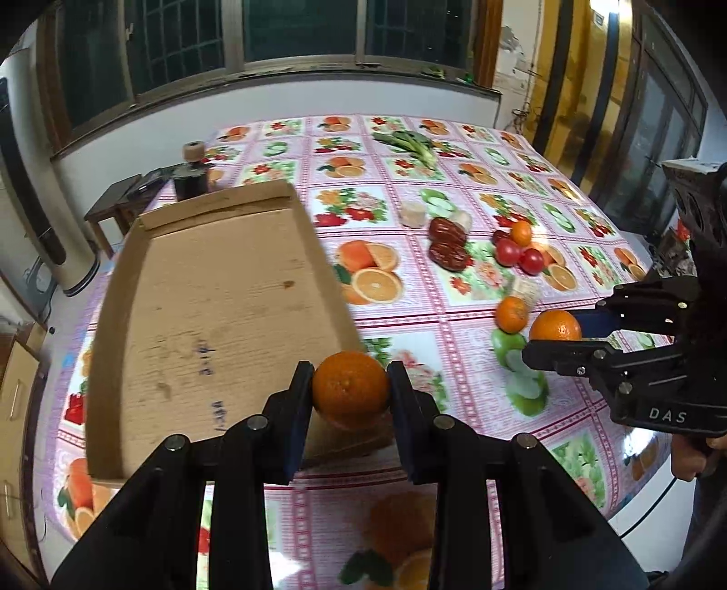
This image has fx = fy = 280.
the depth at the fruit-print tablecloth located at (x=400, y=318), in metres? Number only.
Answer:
0.234
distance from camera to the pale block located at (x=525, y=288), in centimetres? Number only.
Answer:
22.2
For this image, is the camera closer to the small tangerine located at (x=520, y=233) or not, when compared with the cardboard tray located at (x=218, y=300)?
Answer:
No
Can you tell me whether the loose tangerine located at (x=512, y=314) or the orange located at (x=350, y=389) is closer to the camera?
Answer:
orange
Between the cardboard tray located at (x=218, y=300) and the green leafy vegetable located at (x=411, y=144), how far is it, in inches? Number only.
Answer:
17.5
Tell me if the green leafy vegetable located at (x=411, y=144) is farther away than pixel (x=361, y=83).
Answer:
No
